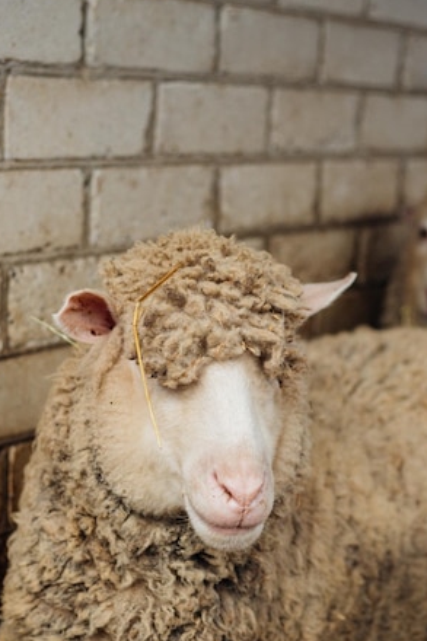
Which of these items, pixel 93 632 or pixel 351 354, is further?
pixel 351 354

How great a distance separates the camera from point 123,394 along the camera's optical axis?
2442 mm

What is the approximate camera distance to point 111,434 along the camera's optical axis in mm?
2427

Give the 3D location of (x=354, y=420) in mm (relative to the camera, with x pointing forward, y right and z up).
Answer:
(3290, 428, -302)

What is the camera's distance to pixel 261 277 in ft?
8.06

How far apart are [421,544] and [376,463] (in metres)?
0.27

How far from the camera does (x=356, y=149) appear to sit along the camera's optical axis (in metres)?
4.96

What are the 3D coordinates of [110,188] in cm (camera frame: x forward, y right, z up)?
(360, -34, 43)

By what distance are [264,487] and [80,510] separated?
1.64 feet

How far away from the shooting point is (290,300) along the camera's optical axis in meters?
2.47

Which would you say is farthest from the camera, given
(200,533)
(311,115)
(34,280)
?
(311,115)

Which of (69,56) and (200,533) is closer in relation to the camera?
(200,533)

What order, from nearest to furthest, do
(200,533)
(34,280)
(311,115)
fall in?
(200,533)
(34,280)
(311,115)

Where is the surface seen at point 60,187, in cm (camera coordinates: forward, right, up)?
(340, -47, 41)

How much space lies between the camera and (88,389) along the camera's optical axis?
8.29 feet

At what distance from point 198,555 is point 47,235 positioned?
4.27 ft

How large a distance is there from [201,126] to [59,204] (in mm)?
810

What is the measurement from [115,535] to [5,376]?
3.24ft

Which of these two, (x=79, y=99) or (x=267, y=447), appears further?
(x=79, y=99)

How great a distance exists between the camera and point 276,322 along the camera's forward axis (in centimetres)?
242

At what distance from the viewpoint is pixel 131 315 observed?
2445 millimetres

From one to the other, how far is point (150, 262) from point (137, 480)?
1.64ft

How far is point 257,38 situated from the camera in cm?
422
